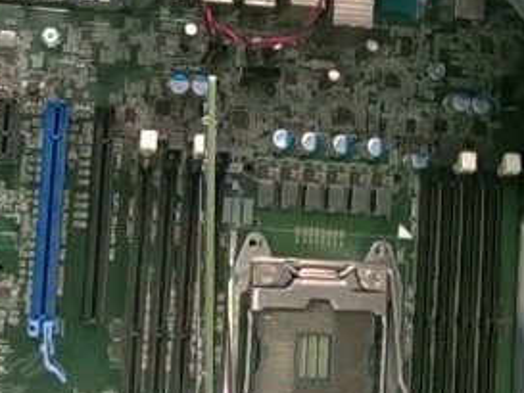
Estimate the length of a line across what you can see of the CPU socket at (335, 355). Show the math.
True size ≈ 7.7 cm
Edge pixels: (228, 351), (402, 359)
Size in the image = √((402 - 228)² + (359 - 351)²) = 174 px
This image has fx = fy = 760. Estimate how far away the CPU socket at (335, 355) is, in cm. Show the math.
Distance = focal length × true size / size in the image = 760 × 7.7 / 174 = 33.6 cm
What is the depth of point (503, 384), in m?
0.333
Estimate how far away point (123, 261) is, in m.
0.323
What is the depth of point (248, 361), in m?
0.321
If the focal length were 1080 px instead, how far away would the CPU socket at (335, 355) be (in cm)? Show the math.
Distance = focal length × true size / size in the image = 1080 × 7.7 / 174 = 47.8 cm
